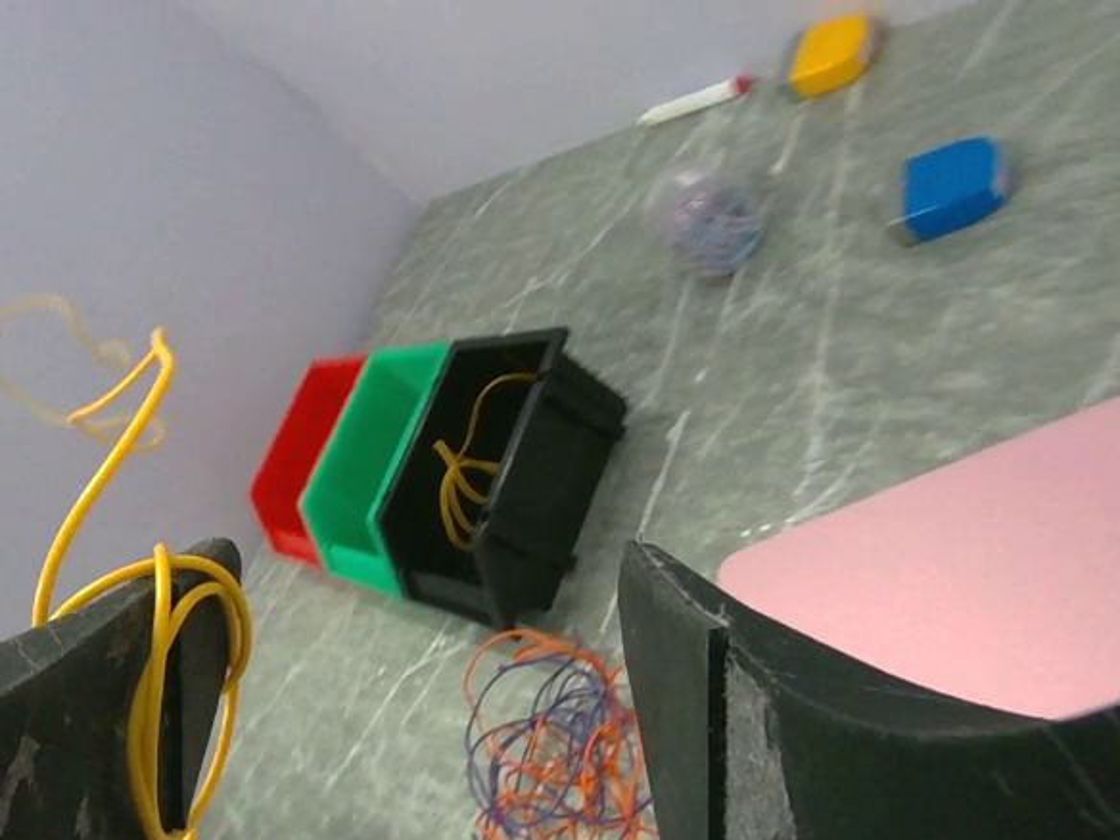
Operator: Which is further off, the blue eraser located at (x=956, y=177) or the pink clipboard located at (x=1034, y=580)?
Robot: The blue eraser
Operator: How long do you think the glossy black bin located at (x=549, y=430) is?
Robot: Around 190 millimetres
